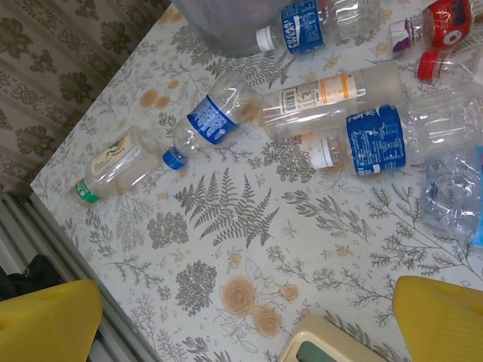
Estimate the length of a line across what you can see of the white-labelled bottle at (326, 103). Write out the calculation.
Real size ≈ 15.1 cm
Edges: (260, 121), (400, 84)
Size in the image = √((400 − 260)² + (121 − 84)²) = 145 px
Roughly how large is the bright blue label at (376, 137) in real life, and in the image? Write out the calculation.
Real size ≈ 5.9 cm
Edges: (370, 110), (383, 170)
Size in the image = √((383 − 370)² + (170 − 110)²) = 61 px
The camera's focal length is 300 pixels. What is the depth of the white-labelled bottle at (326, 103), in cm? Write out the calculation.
Depth = focal length × real size / size in the image = 300 × 15.1 / 145 = 31.2 cm
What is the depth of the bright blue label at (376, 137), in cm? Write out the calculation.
Depth = focal length × real size / size in the image = 300 × 5.9 / 61 = 29.0 cm
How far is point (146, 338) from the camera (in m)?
0.355
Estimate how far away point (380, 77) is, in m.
0.303
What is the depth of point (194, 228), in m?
0.388
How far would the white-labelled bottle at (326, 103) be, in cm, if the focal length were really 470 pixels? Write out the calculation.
Depth = focal length × real size / size in the image = 470 × 15.1 / 145 = 48.9 cm
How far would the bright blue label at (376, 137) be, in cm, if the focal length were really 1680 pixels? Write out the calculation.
Depth = focal length × real size / size in the image = 1680 × 5.9 / 61 = 162.5 cm
